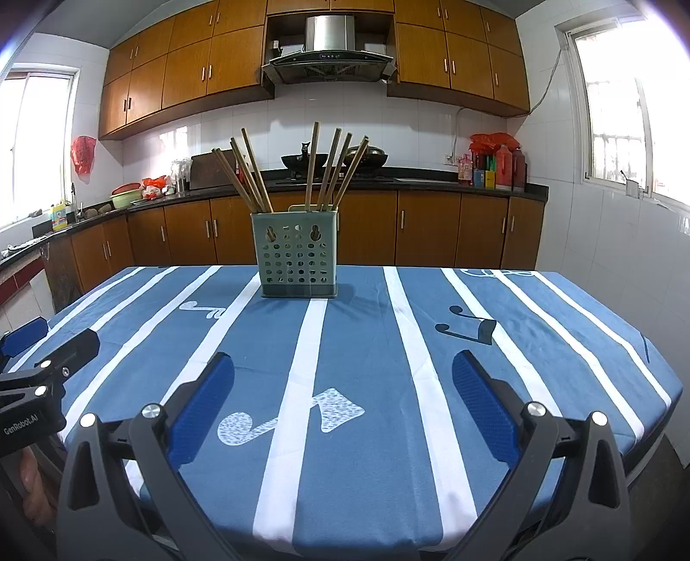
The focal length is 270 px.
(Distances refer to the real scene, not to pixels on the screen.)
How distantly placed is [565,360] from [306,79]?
2.17 metres

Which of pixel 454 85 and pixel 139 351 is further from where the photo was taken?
pixel 454 85

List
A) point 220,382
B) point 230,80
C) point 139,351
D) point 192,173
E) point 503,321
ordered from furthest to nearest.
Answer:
point 192,173 → point 230,80 → point 503,321 → point 139,351 → point 220,382

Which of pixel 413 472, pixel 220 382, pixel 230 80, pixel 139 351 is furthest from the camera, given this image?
pixel 230 80

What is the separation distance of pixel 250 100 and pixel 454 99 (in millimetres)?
1583

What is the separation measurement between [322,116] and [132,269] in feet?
5.78

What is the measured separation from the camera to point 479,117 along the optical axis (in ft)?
5.70

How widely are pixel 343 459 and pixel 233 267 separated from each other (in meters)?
0.49

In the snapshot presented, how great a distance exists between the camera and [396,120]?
1.77 metres

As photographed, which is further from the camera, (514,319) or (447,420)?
(514,319)

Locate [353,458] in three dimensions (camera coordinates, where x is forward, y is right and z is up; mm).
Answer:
(176, 8, -141)

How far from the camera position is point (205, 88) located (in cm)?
128.4

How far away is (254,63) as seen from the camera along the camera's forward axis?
4.080 ft

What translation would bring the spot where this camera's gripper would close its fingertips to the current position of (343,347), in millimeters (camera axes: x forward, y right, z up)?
(185, -2, -43)

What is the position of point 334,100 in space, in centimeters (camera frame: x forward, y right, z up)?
(170.0, -7.5, 139.5)

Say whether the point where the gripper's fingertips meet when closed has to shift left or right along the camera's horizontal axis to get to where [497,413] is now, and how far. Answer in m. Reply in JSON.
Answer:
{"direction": "right", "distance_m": 0.051}

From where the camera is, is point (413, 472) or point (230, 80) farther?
point (230, 80)

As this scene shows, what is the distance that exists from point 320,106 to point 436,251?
1389mm

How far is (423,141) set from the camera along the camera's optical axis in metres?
1.84

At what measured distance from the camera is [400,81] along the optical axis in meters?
1.36

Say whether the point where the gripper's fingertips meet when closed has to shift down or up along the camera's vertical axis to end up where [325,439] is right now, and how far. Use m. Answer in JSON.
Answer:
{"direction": "down", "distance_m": 0.096}

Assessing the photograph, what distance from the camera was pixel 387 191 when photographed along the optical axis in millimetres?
1462

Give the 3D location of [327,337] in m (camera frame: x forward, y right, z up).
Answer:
(0.333, -0.021, -0.072)

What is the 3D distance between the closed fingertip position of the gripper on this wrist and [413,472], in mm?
127

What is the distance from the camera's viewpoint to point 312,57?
3.959 ft

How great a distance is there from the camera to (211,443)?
6.95 inches

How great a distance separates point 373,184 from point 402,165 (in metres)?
0.66
